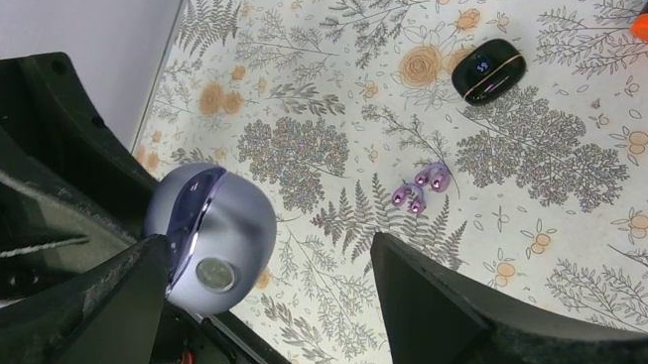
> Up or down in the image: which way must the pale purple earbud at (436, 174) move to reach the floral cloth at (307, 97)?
Up.
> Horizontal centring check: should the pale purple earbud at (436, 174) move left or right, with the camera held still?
Left.
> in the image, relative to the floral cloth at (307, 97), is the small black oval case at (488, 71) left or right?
Right.
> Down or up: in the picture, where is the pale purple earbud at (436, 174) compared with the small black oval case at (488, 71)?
Down.
